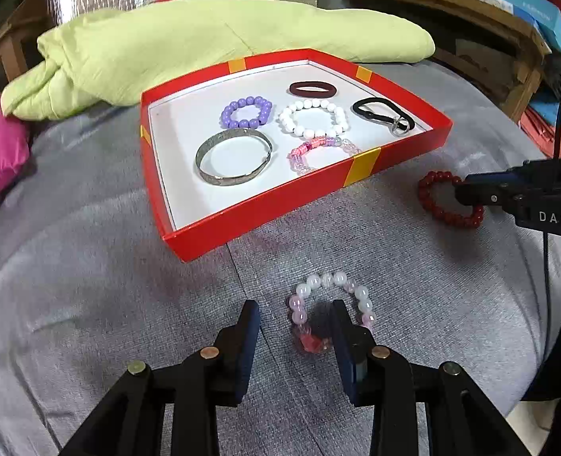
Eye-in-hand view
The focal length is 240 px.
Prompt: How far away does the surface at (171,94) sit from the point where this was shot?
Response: Approx. 276mm.

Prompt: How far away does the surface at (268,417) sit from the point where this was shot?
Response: Approx. 94mm.

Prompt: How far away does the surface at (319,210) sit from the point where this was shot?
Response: Approx. 160mm.

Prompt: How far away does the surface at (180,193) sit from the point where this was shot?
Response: Approx. 174mm.

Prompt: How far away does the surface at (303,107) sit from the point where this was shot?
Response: Approx. 228mm.

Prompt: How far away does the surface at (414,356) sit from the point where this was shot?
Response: Approx. 104mm.

